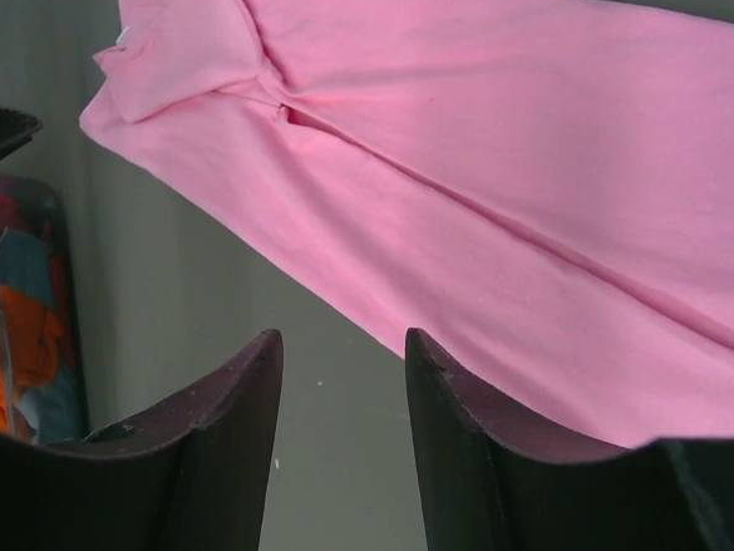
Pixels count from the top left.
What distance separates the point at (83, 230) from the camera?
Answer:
I'd estimate 21.5in.
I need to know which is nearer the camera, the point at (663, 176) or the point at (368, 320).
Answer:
Should be the point at (663, 176).
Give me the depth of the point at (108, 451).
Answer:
Somewhere near 2.4in.
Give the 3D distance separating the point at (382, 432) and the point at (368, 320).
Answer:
About 3.1in apart.
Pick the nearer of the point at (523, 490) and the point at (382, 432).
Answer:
The point at (523, 490) is closest.
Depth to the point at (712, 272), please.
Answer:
I'd say 9.1in.
